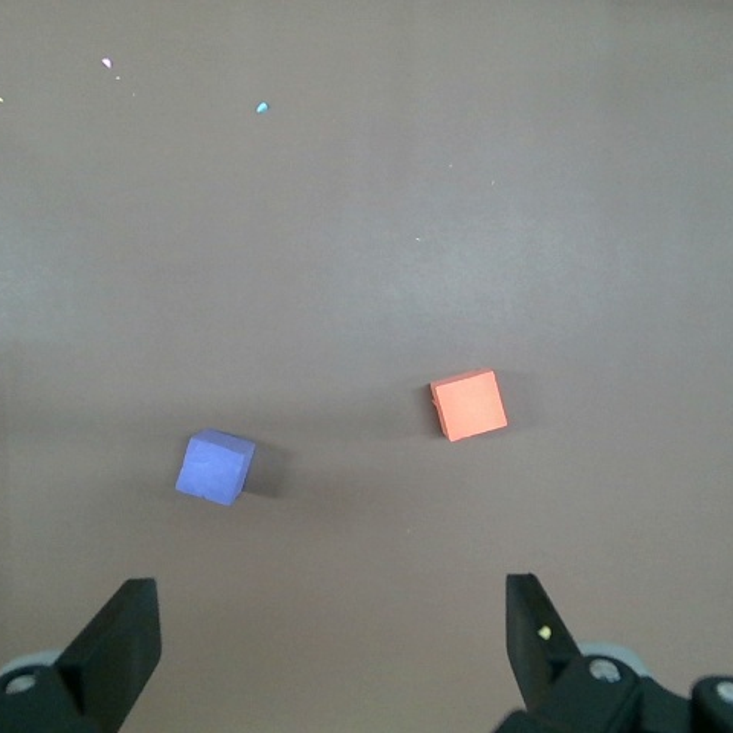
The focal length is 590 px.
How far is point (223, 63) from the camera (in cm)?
63.8
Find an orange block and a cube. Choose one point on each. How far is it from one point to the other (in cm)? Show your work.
Orange block: pixel (466, 397), depth ≈ 60.5 cm
Cube: pixel (219, 457), depth ≈ 61.3 cm
Offset across the image ≈ 26.2 cm
Depth offset = 61.3 − 60.5 = 0.8 cm
Total distance = √(offset across the image² + depth offset²) = √(26.2² + 0.8²) = 26.2 cm
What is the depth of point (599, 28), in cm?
63.1
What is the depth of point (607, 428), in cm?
66.3
